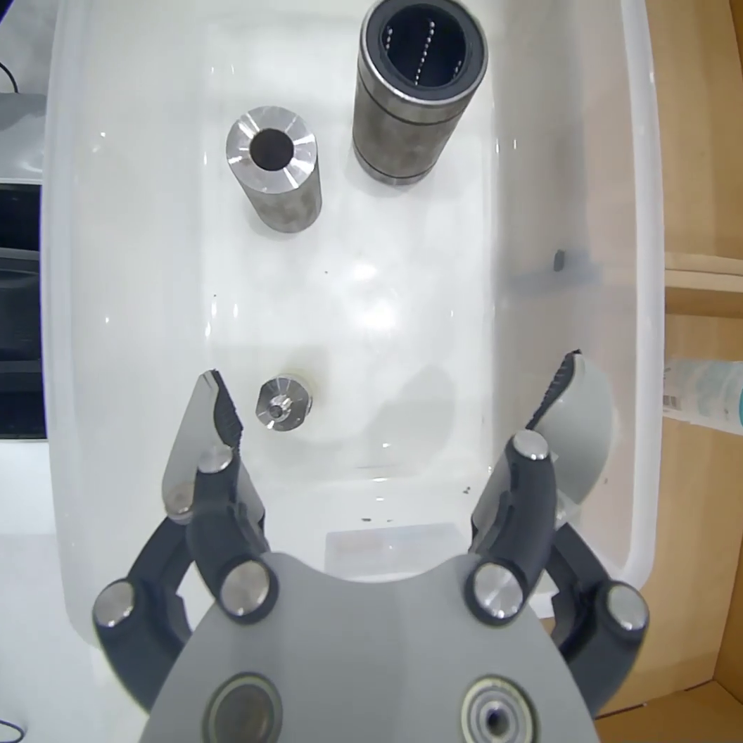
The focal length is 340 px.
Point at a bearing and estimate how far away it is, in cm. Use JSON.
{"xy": [416, 91], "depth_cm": 12.5}
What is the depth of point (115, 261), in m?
0.126
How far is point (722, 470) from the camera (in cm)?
22.8
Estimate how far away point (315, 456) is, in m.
0.197
